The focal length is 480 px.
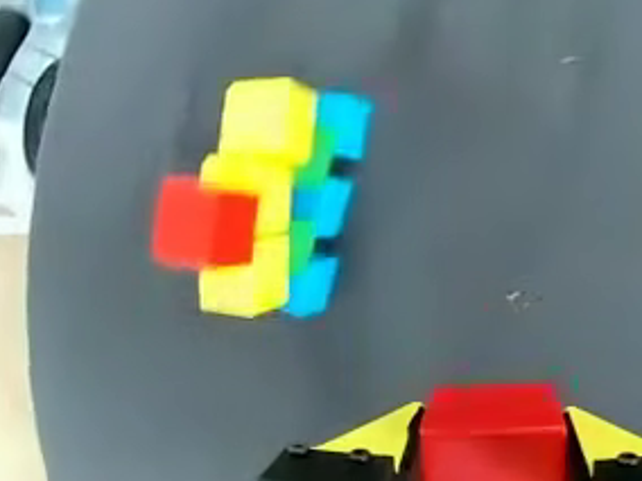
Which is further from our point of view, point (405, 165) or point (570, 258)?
point (405, 165)

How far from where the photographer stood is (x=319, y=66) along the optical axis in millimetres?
277

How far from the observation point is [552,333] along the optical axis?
22.3 cm

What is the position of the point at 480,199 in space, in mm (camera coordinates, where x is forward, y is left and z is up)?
(237, -82, 21)

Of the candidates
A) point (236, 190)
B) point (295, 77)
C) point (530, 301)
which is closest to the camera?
point (236, 190)

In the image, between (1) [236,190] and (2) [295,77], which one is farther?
(2) [295,77]

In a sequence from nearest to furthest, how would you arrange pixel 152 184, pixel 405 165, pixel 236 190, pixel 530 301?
pixel 236 190, pixel 530 301, pixel 405 165, pixel 152 184

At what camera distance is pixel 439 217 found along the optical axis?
9.75 inches

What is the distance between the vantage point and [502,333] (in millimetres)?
235

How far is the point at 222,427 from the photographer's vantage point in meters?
0.327

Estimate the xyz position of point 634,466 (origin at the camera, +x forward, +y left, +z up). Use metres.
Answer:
(0.066, -0.053, -0.043)

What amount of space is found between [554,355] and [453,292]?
65mm

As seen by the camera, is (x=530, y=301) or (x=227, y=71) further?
(x=227, y=71)

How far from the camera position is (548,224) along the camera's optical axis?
0.728 feet

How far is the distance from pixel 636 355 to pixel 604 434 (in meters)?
0.162

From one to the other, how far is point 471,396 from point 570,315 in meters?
0.143

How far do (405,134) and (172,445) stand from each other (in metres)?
0.301

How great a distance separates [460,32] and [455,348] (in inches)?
6.92

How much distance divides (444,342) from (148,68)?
29.8 centimetres

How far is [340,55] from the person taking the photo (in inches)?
10.67

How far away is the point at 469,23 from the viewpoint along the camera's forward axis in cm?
23.6

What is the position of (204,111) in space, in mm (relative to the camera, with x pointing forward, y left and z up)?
(318, 85, 86)

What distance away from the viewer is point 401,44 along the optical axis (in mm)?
254
